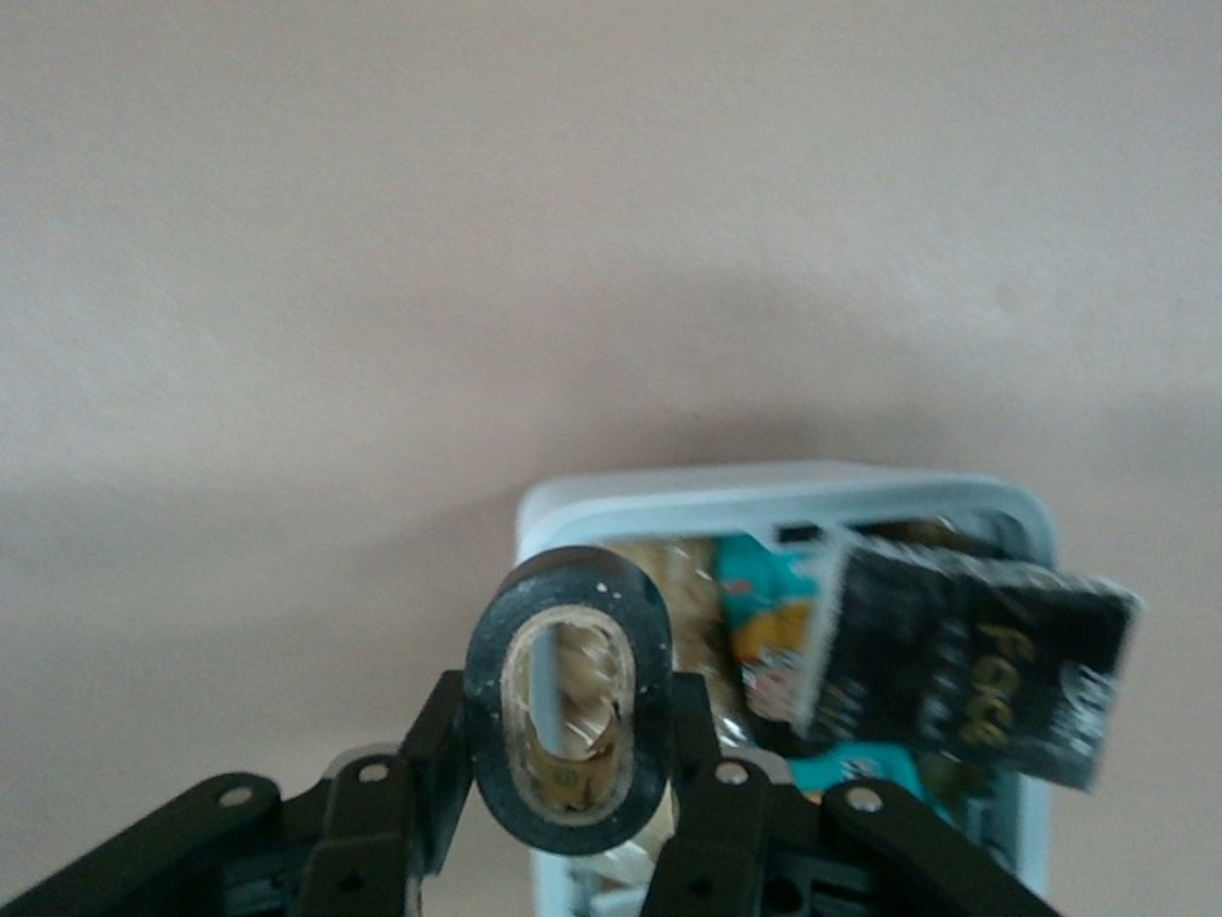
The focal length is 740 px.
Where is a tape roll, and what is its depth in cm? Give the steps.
Location: (566, 803)
Opposite edges: (568, 549), (568, 854)
Apparent size = 854 − 549 = 305 px
True size ≈ 5.7 cm
Distance = focal length × true size ÷ apparent size = 740 × 5.7 ÷ 305 = 13.8 cm
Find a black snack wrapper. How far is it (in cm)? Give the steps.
Location: (965, 658)
Opposite edges: (811, 635), (1114, 686)
Apparent size = √((1114 − 811)² + (686 − 635)²) = 307 px
True size ≈ 8.3 cm
Distance = focal length × true size ÷ apparent size = 740 × 8.3 ÷ 307 = 20.0 cm
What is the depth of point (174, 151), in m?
0.268
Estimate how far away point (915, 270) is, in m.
0.316
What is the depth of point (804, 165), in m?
0.305
